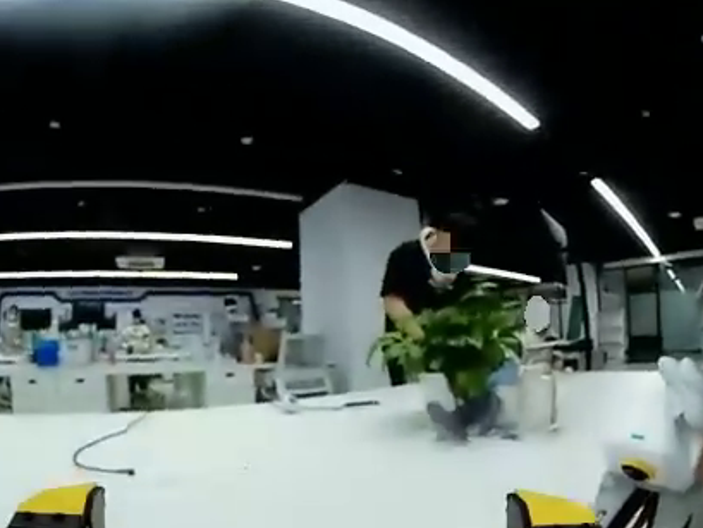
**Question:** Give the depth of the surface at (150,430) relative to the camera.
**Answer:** 0.73 meters

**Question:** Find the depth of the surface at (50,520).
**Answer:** 0.05 meters

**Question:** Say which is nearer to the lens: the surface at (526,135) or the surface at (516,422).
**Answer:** the surface at (516,422)

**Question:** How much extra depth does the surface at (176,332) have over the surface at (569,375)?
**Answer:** 3.15 meters

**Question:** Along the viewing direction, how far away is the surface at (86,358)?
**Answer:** 2.44 meters

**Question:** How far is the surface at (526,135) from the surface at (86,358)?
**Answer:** 4.25 meters

